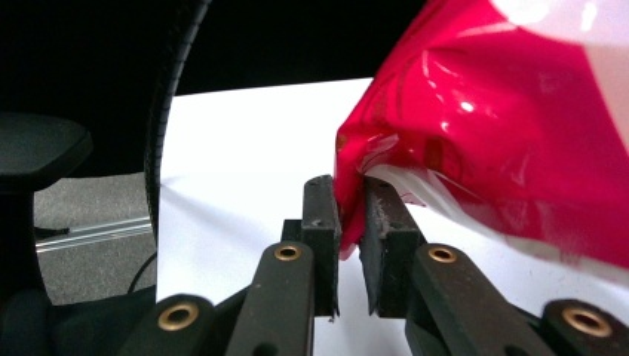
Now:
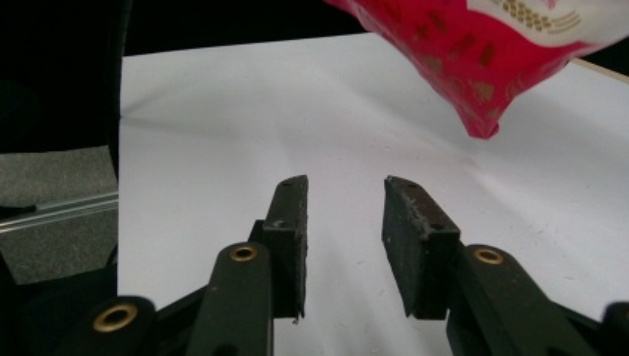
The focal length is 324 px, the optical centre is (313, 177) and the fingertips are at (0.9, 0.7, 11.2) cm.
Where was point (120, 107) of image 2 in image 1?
[162, 148]
